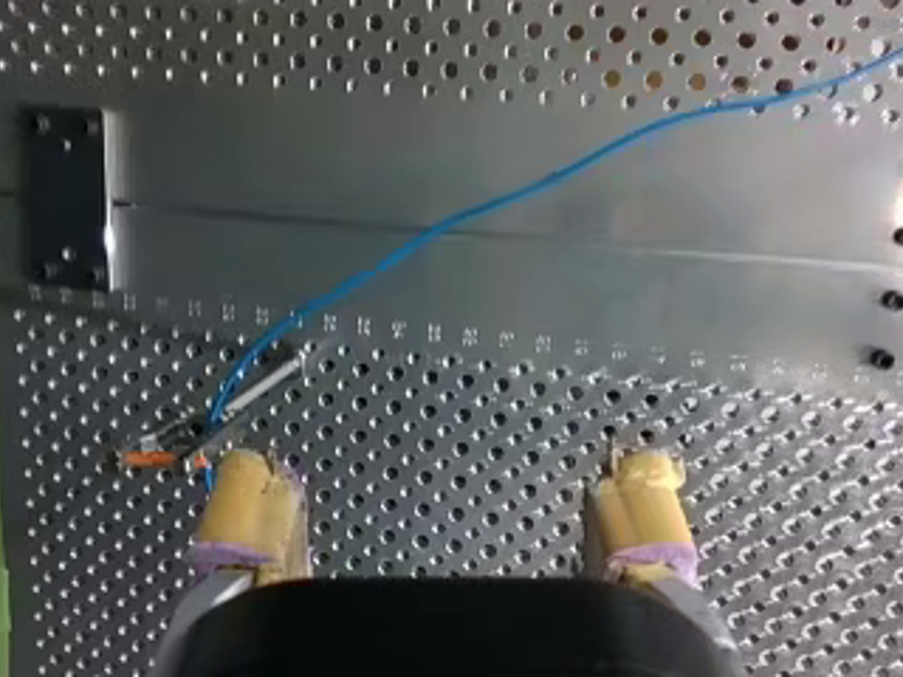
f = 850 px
Prompt: I'm curious how long the dark bracket at pixel [63, 196] is.
[A] 98mm
[B] 148mm
Response: A

